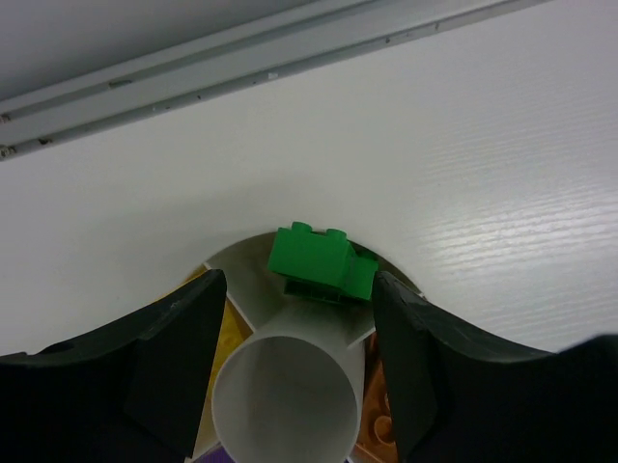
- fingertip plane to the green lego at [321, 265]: 1 cm
